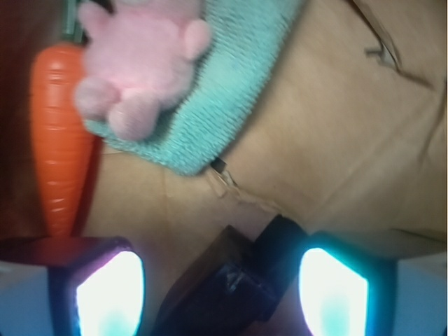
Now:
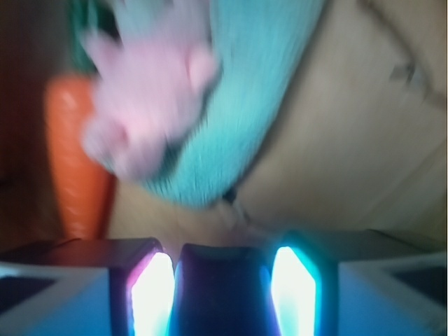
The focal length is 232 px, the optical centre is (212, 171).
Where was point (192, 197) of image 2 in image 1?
[184, 162]
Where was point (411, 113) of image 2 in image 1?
[383, 86]
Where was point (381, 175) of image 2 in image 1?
[358, 142]
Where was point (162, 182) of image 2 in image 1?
[154, 145]
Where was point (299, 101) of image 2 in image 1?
[284, 72]
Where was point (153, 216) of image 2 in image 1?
[139, 190]
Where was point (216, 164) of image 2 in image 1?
[210, 125]
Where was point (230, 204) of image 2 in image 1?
[219, 171]
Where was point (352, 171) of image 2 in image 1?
[332, 139]
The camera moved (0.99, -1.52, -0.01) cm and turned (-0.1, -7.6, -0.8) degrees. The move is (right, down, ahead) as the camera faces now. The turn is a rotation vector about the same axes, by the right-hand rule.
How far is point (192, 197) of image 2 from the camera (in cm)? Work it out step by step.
In image 1: (184, 162)
Lens distortion: small
With the camera's turn undone = (184, 162) rotated by (0.1, 7.6, 0.8) degrees = (215, 161)
Disparity in y = 161 - 197 = -36 px
Pixels from centre = 161 - 171 = -10 px
Depth = (focal length · move down - pixels from centre · move ahead) / disparity = (232 · (-1.52) - (-10) · (-0.01)) / (-36) = (-352.64 - 0.1) / (-36) = -352.74 / (-36) = 9.8 cm
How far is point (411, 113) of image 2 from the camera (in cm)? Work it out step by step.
In image 1: (383, 86)
Lens distortion: too large to triangulate
Depth by eye ≈ 9.4 cm
